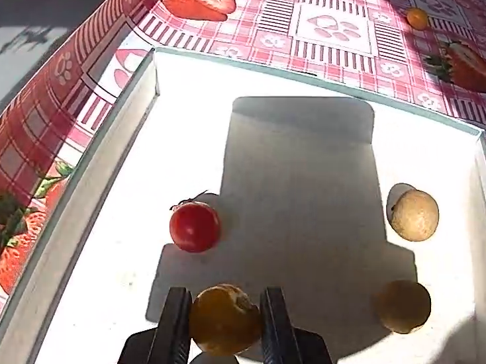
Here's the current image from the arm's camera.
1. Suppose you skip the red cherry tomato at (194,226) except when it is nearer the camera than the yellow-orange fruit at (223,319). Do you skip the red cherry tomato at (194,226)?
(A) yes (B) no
(A) yes
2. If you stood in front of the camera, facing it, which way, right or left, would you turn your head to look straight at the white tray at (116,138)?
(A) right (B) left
(A) right
